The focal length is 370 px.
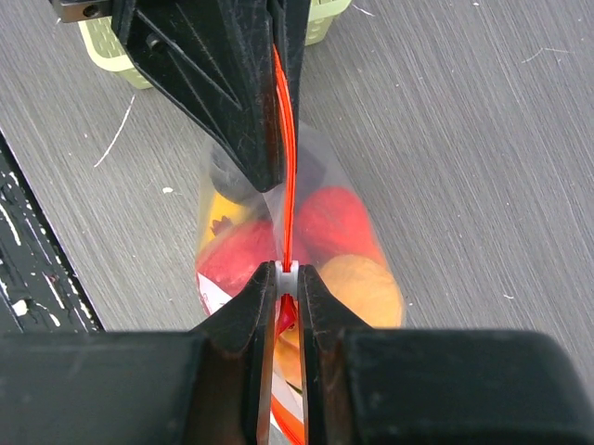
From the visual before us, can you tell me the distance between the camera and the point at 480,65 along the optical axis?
0.387 m

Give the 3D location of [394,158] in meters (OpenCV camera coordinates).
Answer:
(0.107, -0.072, 0.380)

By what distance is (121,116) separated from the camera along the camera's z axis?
13.81 inches

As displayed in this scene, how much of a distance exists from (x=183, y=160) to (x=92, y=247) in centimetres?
12.2

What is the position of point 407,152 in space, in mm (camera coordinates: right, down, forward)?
(121, -78, 382)

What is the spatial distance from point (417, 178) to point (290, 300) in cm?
28.8

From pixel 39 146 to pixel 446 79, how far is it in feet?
1.361

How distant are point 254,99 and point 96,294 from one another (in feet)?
1.019

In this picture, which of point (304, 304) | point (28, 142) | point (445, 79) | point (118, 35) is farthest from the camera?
point (445, 79)

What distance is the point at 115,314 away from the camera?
357 mm

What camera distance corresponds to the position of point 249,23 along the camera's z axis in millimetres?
110

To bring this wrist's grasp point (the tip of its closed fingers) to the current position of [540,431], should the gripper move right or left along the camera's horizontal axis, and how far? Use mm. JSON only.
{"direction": "right", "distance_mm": 22}

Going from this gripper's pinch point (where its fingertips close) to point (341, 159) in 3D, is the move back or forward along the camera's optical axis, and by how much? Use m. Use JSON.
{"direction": "forward", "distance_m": 0.225}

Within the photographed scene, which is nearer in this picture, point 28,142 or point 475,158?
point 28,142

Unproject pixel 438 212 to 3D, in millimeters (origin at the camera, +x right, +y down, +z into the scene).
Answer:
(156, -15, 387)

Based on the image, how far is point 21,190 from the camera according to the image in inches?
13.54

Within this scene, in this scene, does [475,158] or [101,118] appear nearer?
[101,118]

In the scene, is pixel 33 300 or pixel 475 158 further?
pixel 475 158

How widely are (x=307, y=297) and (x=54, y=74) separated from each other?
0.371m

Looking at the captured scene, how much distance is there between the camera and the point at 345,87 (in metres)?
0.373

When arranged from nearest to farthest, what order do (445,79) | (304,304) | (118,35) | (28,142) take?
(304,304) → (118,35) → (28,142) → (445,79)

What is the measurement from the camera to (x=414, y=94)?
0.380m

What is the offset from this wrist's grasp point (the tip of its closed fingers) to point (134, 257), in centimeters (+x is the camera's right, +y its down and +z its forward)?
(-15.3, 1.2, 20.8)

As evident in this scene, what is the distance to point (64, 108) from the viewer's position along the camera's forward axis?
345 millimetres

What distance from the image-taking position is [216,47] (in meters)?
0.125

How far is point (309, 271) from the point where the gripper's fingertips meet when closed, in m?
0.018

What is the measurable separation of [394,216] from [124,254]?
27.6 centimetres
